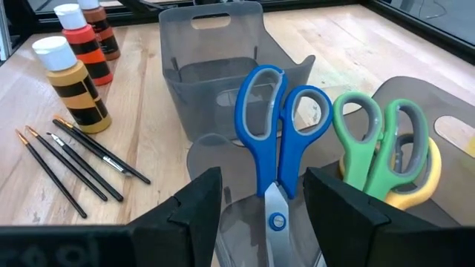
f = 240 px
If the image were wrongly displayed as its mirror image, which way would one look from the blue scissors near x=295, y=140 to find the thin dark paintbrush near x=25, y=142, left or right?
Answer: Right.
To wedge a folded napkin into the gap between the green-handled scissors near x=372, y=176 and the thin dark paintbrush, which side of the green-handled scissors near x=372, y=176 should it go against, from the camera's view: right or left?
Answer: Left.
If the arm swaps the places of the blue scissors near x=295, y=140 and the green-handled scissors near x=372, y=176, which way does the blue scissors near x=295, y=140 travel in the image, left or right?
Answer: Right.
If a radar at the camera scanned the scene, which of the green-handled scissors near x=372, y=176 or the thin dark paintbrush would give the longer echo delay?
Answer: The thin dark paintbrush.
Moving straight at a fixed speed, which of the thin dark paintbrush or the blue scissors near x=295, y=140 would take the camera fewer seconds to touch?
Answer: The blue scissors.
